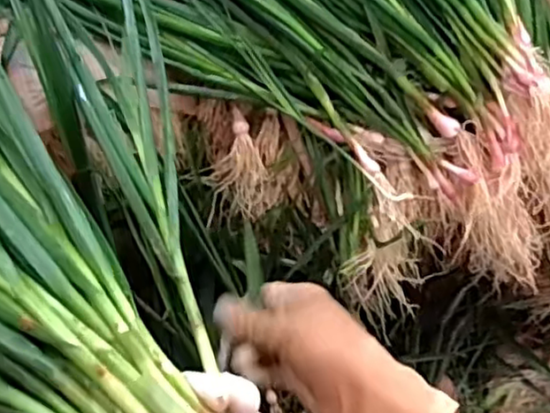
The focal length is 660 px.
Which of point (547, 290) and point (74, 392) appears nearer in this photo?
point (74, 392)

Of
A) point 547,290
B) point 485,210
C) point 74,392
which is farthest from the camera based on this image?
point 547,290

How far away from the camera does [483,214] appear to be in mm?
553

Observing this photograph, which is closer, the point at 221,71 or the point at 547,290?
the point at 221,71

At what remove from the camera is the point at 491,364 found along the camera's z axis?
794 millimetres

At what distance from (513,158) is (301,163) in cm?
17.4

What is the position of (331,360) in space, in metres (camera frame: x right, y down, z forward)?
(0.034, 0.095, 0.419)

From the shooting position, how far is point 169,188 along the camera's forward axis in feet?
1.322

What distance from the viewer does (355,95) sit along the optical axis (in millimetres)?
555

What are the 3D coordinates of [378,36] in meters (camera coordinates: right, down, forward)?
(0.087, -0.146, 0.561)

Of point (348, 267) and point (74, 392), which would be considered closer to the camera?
point (74, 392)

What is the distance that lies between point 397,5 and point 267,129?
0.151 meters

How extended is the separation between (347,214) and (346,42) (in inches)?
5.81

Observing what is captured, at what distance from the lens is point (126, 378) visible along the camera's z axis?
0.332 m

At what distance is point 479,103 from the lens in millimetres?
542

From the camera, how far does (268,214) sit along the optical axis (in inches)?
23.02

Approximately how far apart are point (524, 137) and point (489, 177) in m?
0.044

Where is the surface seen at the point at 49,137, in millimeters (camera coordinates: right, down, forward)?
(-174, -54, 493)

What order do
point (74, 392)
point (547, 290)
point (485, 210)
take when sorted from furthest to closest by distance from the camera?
1. point (547, 290)
2. point (485, 210)
3. point (74, 392)

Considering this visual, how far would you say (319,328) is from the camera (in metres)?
0.430

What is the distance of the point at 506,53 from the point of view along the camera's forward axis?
541 mm

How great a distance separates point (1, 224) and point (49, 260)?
0.037 metres

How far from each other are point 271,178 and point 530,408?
420mm
